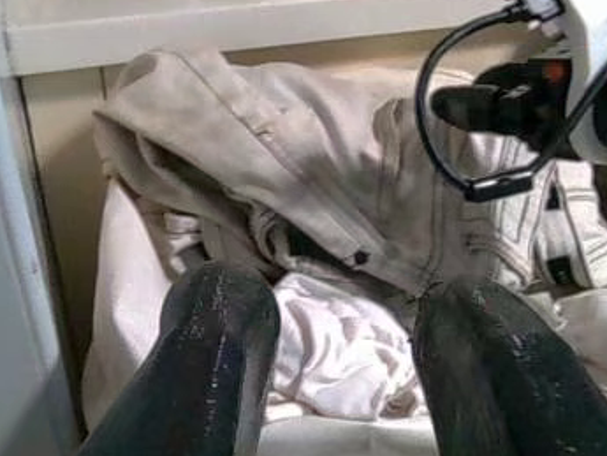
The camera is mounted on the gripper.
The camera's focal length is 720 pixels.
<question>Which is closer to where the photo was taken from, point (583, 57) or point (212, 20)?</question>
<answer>point (583, 57)</answer>
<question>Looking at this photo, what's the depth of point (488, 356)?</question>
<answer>3.0 inches</answer>
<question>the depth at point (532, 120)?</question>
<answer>15.0 inches</answer>
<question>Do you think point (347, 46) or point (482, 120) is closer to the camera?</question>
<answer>point (482, 120)</answer>
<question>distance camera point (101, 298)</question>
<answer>14.9 inches</answer>
